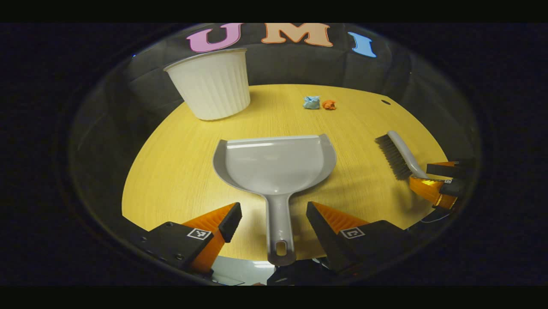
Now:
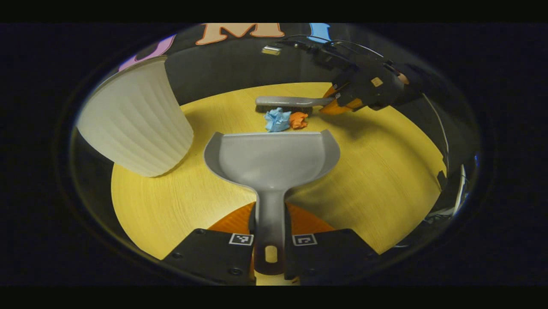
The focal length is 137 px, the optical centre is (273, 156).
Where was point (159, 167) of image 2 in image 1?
[213, 115]
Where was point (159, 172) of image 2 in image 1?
[211, 118]
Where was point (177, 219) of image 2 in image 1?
[214, 147]
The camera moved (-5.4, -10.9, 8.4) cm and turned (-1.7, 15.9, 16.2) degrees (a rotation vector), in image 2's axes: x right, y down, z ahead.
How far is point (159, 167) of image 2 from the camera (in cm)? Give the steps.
Same point in image 1: (213, 115)
Lens distortion: too large to triangulate
Depth ~ 20.3 cm
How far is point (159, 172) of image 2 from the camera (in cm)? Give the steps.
Same point in image 1: (211, 118)
Lens distortion: too large to triangulate
Depth ~ 21.4 cm
